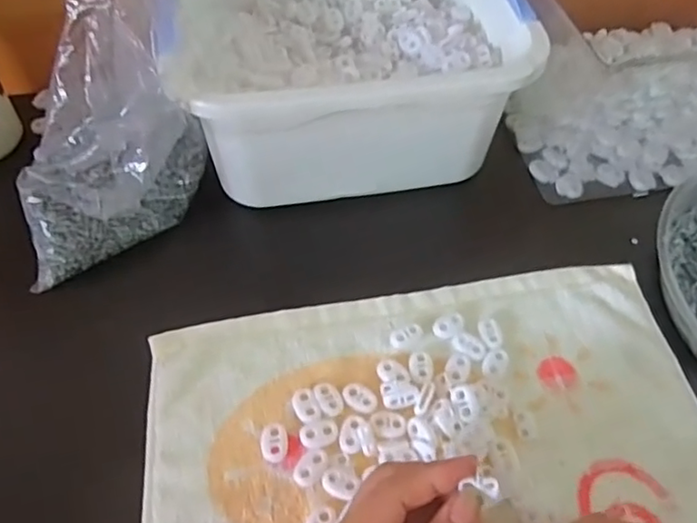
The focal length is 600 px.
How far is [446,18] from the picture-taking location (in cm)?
47.5

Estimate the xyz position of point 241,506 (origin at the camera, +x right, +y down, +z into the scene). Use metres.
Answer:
(-0.058, 0.134, 0.333)

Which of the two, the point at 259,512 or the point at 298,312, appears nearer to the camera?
the point at 259,512

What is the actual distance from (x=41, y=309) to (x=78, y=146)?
0.20 m

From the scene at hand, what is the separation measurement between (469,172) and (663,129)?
18.2 centimetres

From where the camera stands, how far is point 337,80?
40.4 cm

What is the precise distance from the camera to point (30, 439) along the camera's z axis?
498 mm

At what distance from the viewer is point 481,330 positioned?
39.3 cm

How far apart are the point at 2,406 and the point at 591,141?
20.71 inches

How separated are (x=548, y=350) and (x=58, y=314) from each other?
16.96 inches

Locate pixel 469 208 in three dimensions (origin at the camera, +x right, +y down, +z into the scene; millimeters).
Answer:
(106, -47, 520)

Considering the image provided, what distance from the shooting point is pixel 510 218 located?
50.8 centimetres

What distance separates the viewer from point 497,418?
0.36 metres

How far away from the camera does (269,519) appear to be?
0.33 m

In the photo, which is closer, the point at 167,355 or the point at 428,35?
the point at 167,355

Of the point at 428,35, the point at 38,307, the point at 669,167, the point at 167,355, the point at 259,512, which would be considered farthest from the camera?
the point at 38,307

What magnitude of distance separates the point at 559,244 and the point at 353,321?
20.1cm

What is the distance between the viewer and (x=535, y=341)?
392 millimetres

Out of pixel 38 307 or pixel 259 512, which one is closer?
pixel 259 512

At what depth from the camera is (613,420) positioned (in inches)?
14.27

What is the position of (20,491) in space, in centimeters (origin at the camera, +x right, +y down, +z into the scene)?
(-25.4, 17.8, 47.4)

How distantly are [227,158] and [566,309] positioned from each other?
256mm

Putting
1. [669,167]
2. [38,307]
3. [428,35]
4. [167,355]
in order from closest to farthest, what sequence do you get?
1. [167,355]
2. [428,35]
3. [669,167]
4. [38,307]
